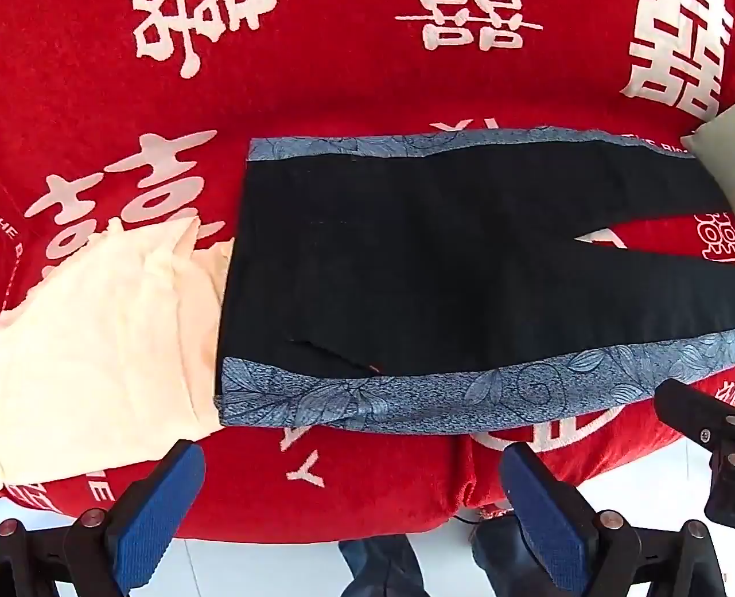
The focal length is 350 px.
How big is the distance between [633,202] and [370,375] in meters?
0.434

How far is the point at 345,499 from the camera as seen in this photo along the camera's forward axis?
0.301m

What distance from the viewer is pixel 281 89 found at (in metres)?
0.415

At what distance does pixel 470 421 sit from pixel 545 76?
1.646ft

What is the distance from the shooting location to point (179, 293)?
1.177 feet

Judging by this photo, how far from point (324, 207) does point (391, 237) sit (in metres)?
0.082

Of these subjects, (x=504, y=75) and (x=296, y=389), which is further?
(x=504, y=75)

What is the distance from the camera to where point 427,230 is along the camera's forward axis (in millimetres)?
374

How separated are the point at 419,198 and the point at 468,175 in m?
0.074

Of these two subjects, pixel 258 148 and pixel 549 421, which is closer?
pixel 549 421

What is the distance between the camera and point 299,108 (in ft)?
1.470

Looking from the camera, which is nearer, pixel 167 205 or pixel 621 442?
pixel 621 442

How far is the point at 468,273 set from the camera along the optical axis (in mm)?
352

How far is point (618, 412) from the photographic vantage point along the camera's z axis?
0.312 m

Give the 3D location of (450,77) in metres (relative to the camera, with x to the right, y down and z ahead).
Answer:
(0.121, -0.319, 0.428)

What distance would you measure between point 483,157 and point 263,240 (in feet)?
0.944

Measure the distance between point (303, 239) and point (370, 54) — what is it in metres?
0.272

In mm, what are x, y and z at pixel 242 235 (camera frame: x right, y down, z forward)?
(-136, -71, 368)

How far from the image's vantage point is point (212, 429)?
309mm

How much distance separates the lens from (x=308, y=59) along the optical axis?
38.2 centimetres

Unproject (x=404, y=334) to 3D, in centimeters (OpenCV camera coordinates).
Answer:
(3.4, 3.3, 32.9)
